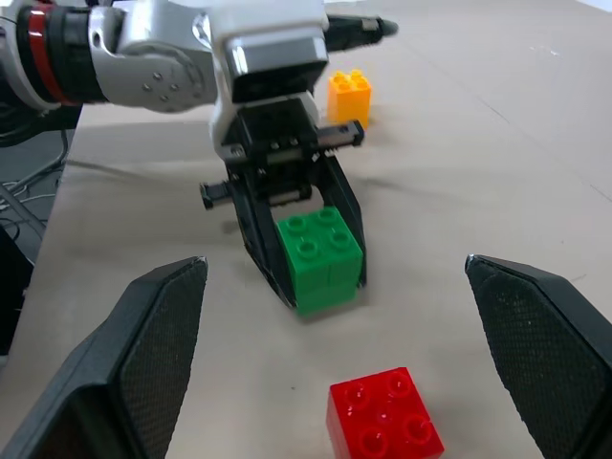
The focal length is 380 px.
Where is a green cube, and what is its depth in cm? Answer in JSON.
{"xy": [323, 253], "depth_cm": 16.4}
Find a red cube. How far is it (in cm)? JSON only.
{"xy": [379, 420], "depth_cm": 12.6}
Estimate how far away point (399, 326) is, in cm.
18.8
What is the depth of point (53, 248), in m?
0.229
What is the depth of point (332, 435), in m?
0.145
